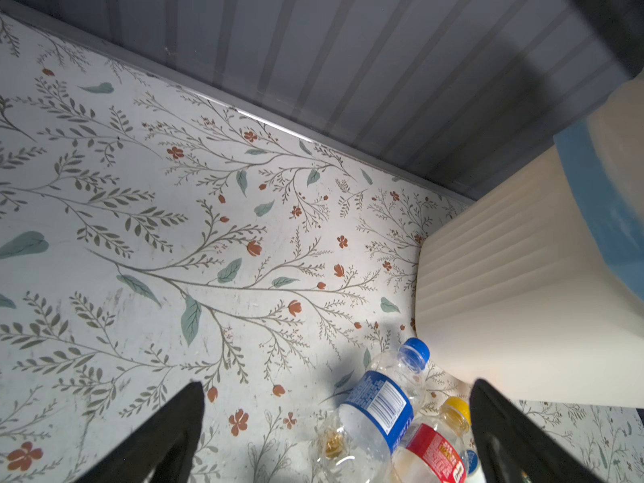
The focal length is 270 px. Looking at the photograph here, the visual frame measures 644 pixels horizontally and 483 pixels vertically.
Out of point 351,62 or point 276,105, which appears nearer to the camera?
point 351,62

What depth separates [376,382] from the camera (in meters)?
0.25

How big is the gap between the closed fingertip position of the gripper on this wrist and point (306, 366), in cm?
19.2

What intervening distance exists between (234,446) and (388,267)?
25.5 cm

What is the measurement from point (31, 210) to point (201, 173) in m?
0.13

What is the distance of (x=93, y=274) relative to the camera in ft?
0.75

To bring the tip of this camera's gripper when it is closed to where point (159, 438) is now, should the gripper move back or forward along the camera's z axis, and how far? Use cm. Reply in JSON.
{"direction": "back", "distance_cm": 2.0}

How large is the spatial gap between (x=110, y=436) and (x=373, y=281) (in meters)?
0.28

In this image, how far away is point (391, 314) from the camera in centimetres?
34.7

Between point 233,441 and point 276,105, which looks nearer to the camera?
point 233,441

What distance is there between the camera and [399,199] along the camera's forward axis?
44.3 centimetres

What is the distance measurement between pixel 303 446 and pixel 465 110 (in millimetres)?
461

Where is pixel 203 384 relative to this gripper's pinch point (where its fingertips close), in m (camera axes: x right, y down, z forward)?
(-0.102, 0.060, 0.137)

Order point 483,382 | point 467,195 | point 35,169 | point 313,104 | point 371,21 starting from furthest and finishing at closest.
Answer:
point 467,195, point 313,104, point 371,21, point 35,169, point 483,382

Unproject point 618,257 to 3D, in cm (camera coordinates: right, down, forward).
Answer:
(19.1, 1.0, 16.4)

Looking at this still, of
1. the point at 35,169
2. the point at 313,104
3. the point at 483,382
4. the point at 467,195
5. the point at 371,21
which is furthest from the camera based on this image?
the point at 467,195

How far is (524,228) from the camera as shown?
245 mm

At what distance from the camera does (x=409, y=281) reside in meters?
0.38

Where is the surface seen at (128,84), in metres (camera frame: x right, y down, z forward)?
(-0.208, -0.159, 0.305)

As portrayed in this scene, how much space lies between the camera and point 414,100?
395 mm

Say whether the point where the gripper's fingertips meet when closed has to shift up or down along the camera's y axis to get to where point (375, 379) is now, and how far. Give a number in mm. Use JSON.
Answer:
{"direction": "down", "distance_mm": 71}

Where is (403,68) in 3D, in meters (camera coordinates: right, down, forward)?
(0.109, -0.216, 0.356)

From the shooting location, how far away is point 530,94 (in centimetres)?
38.0

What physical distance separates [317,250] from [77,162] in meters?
0.24

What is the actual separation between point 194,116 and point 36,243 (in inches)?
7.45

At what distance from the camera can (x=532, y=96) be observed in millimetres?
383

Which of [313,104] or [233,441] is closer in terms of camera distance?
[233,441]
